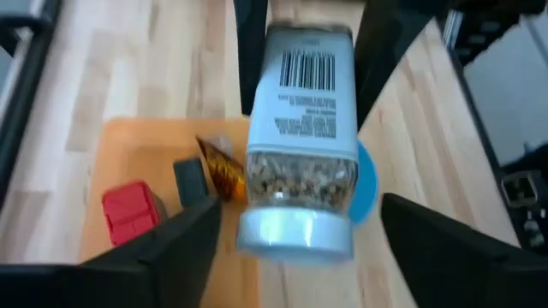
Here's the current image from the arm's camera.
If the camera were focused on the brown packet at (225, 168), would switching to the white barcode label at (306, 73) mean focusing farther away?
no
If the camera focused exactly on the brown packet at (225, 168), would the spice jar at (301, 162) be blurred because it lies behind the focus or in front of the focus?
in front of the focus
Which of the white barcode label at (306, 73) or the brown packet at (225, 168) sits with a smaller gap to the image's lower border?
the brown packet
